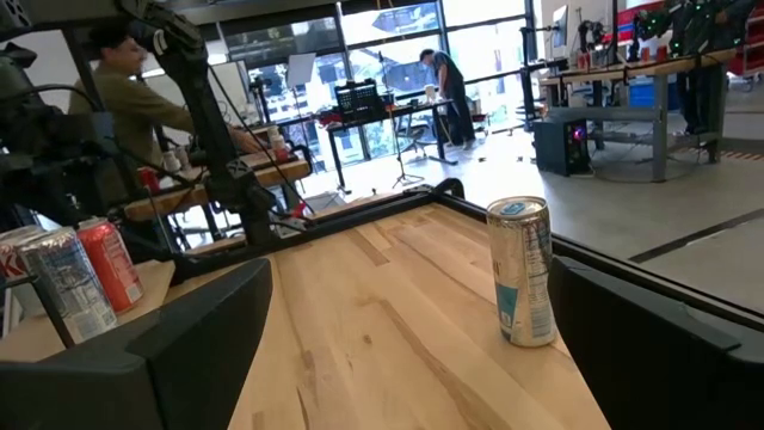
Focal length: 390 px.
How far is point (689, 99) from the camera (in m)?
2.917
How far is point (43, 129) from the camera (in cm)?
44.7
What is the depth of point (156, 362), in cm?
6.1
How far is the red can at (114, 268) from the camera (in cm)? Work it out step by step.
Real span: about 12.1 cm
Edge pixels: (92, 221), (132, 305)
Span in pixels = sqrt((132 - 92)^2 + (305 - 221)^2) = 93 px
Depth = focal length * real span / span in pixels = 390 * 12.1 / 93 = 50.7 cm
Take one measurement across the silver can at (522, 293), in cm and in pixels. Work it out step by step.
Real span: about 13.9 cm
Edge pixels: (517, 197), (526, 346)
Span in pixels = sqrt((526 - 517)^2 + (346 - 197)^2) = 149 px
